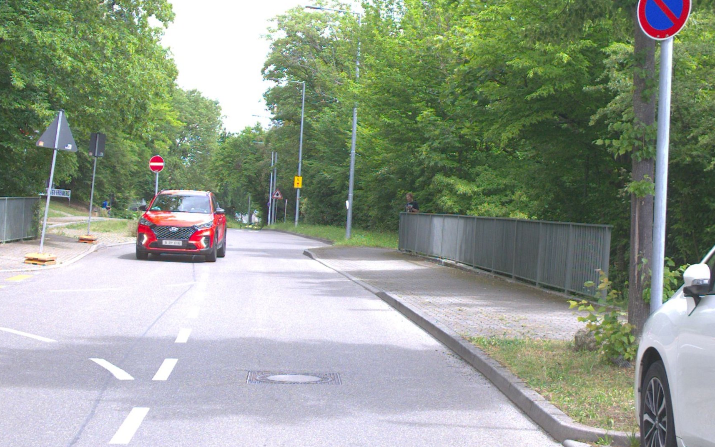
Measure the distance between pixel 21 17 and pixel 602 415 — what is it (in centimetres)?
2426

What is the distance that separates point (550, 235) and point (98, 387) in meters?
14.0

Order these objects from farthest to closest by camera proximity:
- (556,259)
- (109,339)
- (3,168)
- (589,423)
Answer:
(3,168) → (556,259) → (109,339) → (589,423)

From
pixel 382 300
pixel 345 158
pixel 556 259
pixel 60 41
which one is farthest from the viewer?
pixel 345 158

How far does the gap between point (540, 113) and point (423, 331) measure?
7.48 meters

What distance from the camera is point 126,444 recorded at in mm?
8858

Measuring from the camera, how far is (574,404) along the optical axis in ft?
33.0

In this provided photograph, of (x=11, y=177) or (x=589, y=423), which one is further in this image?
(x=11, y=177)

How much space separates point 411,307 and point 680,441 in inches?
476

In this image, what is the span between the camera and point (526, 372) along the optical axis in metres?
11.8

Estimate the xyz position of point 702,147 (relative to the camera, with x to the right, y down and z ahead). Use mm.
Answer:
(4507, -989, 18708)

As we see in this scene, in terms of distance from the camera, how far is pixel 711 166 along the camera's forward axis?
1885 centimetres

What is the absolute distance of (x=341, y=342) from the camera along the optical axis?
15181 millimetres

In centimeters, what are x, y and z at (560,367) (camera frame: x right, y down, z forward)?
(169, 120, 1193)

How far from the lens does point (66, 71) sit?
3486 cm

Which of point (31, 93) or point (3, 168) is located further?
point (3, 168)

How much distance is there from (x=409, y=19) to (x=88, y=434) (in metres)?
32.4

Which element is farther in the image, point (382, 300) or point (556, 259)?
point (556, 259)

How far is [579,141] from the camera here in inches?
948

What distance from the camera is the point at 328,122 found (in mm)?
77945

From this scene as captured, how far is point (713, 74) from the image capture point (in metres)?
19.2

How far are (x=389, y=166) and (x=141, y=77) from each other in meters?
26.4

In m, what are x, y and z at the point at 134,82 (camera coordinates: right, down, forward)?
(-5.69, -3.57, 36.42)
